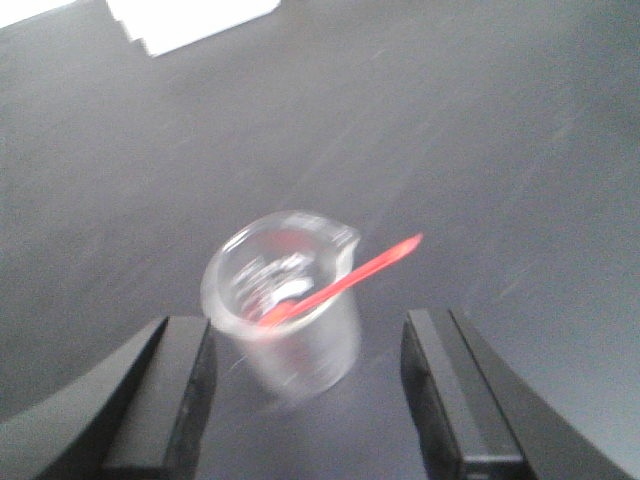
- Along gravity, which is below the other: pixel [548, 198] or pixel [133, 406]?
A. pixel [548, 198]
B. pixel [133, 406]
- A. pixel [548, 198]
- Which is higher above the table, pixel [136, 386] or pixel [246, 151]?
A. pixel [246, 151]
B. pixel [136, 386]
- B. pixel [136, 386]
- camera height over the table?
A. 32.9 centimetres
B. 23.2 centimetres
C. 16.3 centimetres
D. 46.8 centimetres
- B. 23.2 centimetres
